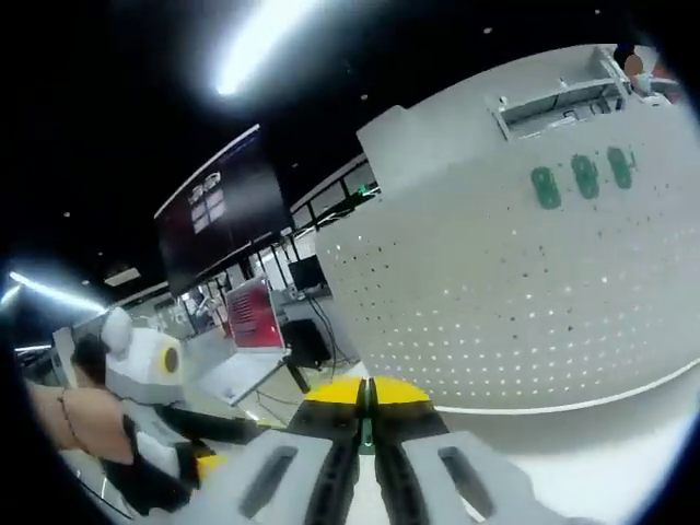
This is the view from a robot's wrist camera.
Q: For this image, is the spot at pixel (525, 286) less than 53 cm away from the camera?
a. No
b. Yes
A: b
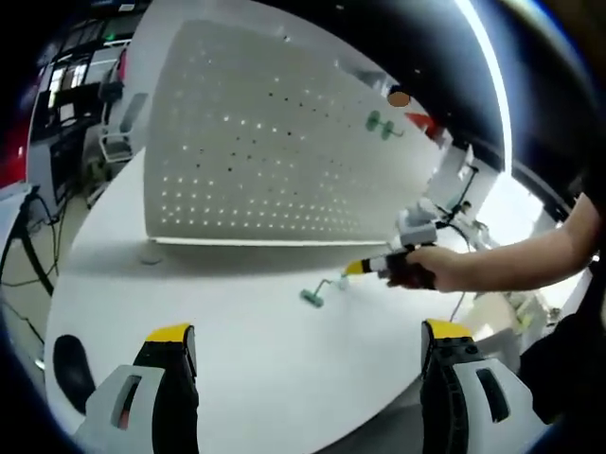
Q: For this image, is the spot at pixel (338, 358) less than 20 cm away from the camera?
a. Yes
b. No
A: b
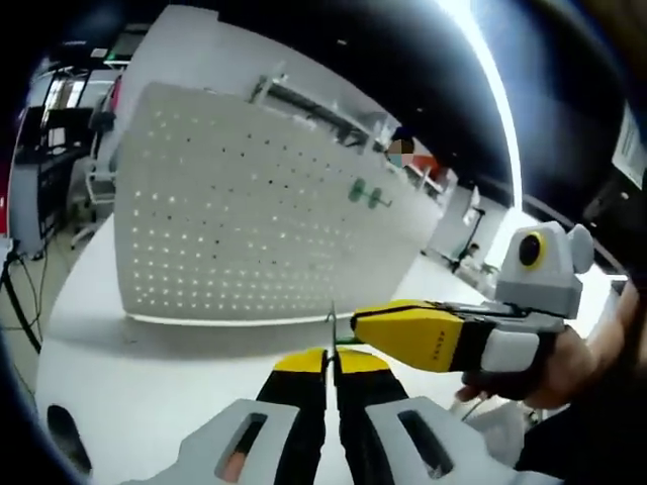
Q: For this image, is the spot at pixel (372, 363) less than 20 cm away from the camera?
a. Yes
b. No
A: a
